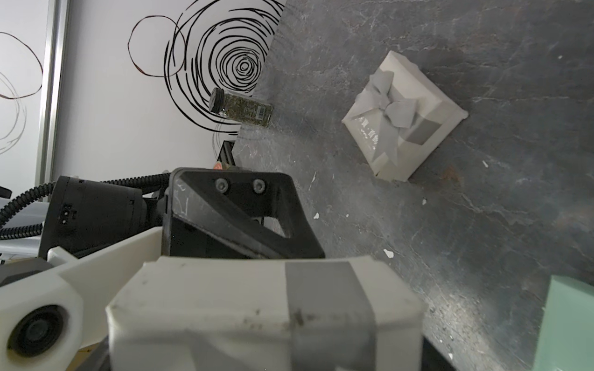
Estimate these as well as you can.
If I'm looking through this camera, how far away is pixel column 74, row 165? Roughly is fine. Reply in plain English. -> Pixel column 74, row 165 sits about 663 mm away.
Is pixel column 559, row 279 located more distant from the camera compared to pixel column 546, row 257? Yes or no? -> no
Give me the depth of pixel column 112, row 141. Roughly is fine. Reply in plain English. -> Depth: 666 mm.
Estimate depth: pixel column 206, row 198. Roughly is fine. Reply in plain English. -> About 139 mm.
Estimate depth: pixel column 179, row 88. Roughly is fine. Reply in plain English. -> The depth is 664 mm.
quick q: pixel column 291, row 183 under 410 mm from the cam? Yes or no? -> yes
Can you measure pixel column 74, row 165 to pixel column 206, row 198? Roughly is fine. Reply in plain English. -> I get 704 mm.
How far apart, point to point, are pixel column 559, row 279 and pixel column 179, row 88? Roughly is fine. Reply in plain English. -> Estimated: 675 mm.
